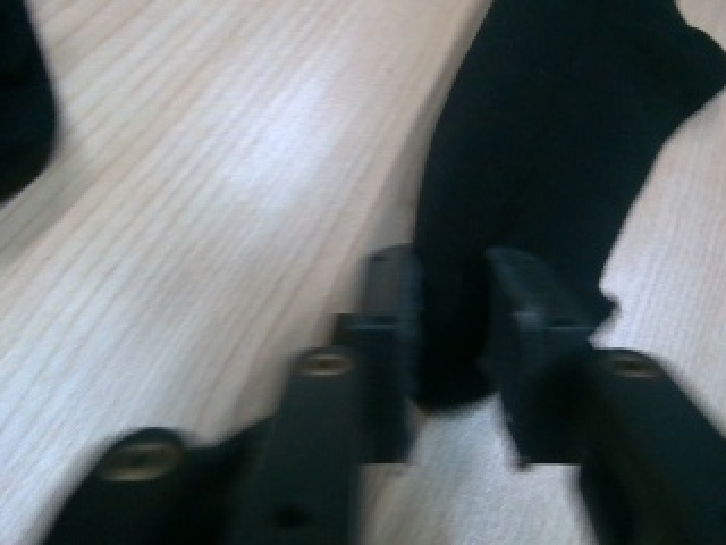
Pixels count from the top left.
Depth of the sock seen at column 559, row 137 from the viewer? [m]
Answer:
about 0.155 m
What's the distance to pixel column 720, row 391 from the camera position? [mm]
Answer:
about 133 mm
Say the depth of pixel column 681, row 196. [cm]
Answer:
about 15.7 cm
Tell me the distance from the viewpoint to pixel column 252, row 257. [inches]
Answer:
about 5.5 in
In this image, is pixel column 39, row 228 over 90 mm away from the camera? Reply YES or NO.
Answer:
YES
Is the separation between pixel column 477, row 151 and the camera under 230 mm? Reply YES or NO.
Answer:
YES
